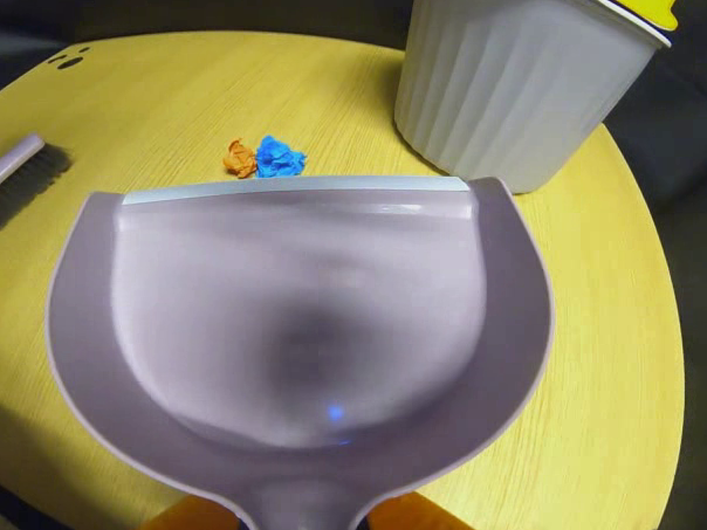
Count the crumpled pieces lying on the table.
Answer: Two crumpled pieces.
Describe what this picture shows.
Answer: A gripper holds a pale pinkish-purple dustpan over a round yellow wood-grain table with an orange and a blue crumpled piece, a ribbed light grey bin, and part of a dark-bristled brush at the left edge.
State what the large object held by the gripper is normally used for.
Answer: It is a dustpan, used for collecting swept-up dirt and debris.
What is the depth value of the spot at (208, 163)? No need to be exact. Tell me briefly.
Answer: Estimated at 13 inches.
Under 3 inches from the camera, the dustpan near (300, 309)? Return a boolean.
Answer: false
